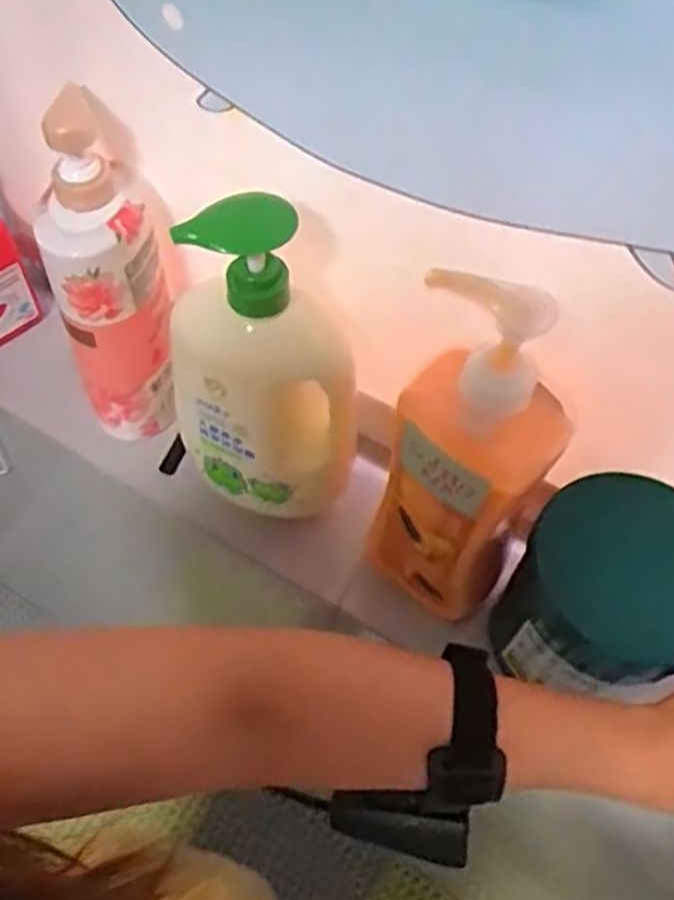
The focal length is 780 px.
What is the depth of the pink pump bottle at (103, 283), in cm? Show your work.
Edge pixels: (56, 96), (162, 432)
Actual span ~ 24.2 cm
Apparent span = sqrt((162 - 56)**2 + (432 - 96)**2) = 352 px
Distance from the camera = focal length * actual span / apparent span = 780 * 24.2 / 352 = 53.6 cm
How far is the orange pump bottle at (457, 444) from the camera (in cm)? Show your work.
Edge pixels: (517, 284), (441, 619)
Actual span ~ 19.7 cm
Apparent span = sqrt((517 - 441)**2 + (619 - 284)**2) = 344 px
Distance from the camera = focal length * actual span / apparent span = 780 * 19.7 / 344 = 44.7 cm
